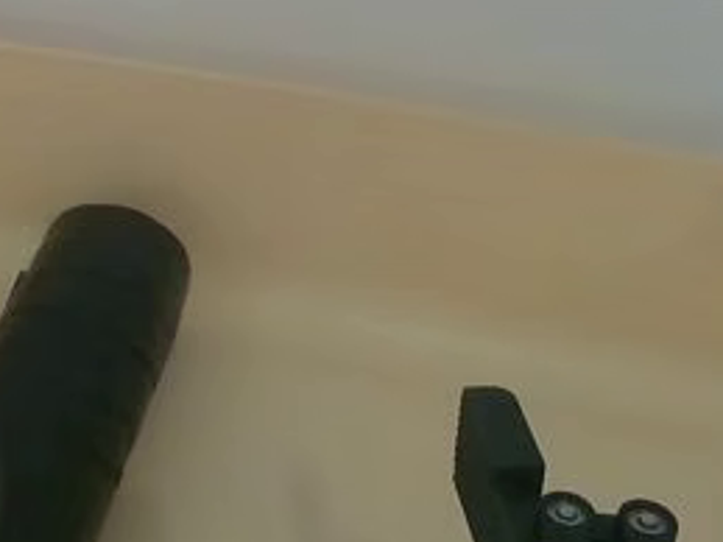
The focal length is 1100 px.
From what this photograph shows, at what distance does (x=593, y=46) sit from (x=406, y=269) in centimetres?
8.6

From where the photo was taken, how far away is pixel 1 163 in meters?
0.33

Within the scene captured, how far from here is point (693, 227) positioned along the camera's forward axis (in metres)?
0.33

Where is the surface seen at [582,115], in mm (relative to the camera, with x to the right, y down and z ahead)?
(67, -49, 353)

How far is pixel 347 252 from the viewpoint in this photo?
33.5cm

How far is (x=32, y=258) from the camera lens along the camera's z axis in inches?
13.54

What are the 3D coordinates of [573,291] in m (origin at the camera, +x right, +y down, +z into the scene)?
(0.060, 0.005, 0.336)

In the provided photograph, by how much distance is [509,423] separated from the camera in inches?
6.77

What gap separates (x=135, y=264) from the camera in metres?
0.31

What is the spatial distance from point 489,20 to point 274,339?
0.379 feet

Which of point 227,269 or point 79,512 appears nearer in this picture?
point 79,512

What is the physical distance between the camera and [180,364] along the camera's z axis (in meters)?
0.33

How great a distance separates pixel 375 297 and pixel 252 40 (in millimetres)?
90

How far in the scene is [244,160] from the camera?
32.1cm

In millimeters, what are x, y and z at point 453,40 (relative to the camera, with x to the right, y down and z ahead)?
(27, -70, 338)

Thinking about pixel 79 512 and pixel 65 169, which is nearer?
pixel 79 512

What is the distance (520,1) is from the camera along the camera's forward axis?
0.33m

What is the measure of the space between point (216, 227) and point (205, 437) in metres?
0.07

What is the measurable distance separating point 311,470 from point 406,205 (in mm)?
80

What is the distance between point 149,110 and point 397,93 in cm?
8.3

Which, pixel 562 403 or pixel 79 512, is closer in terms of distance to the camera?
pixel 79 512
